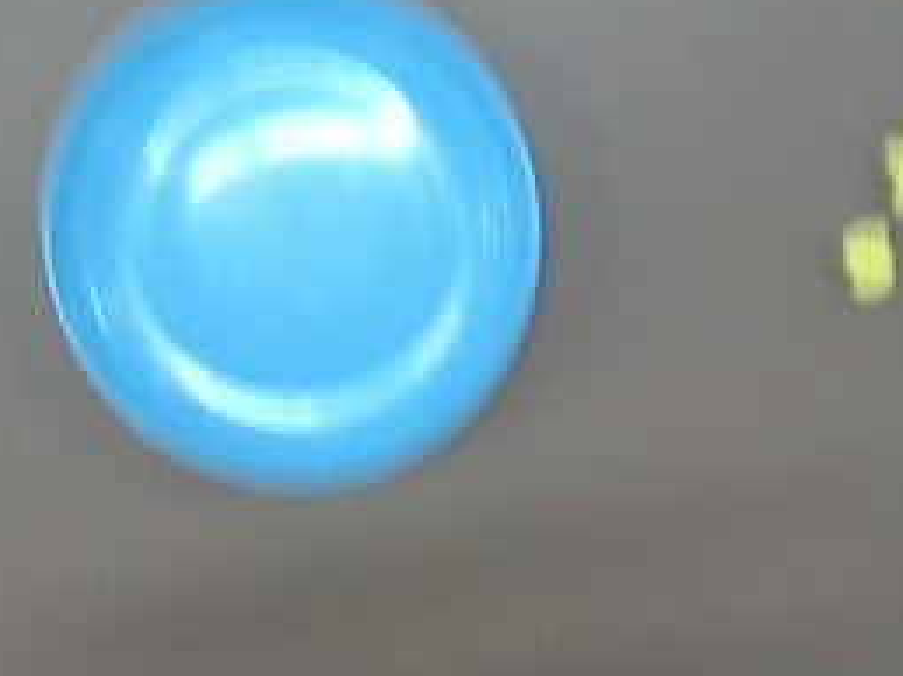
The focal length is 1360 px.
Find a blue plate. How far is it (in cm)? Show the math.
Position in the image: (292, 225)
Opposite edges: (40, 227), (540, 227)
Size in pixels = 540 − 40 = 500 px
True size ≈ 19.9 cm
Distance from the camera = focal length × true size ÷ size in pixels = 1360 × 19.9 ÷ 500 = 54.1 cm
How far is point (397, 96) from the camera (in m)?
0.55
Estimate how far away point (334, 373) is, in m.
0.56
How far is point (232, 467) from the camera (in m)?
0.56
